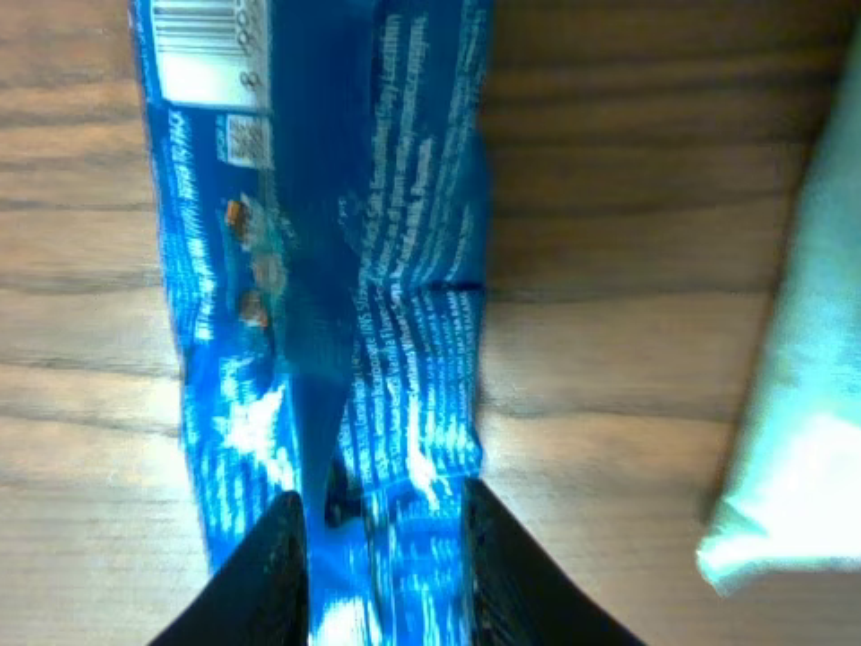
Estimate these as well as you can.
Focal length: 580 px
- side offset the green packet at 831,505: 8.1 cm right
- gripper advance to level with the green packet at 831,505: 0.7 cm
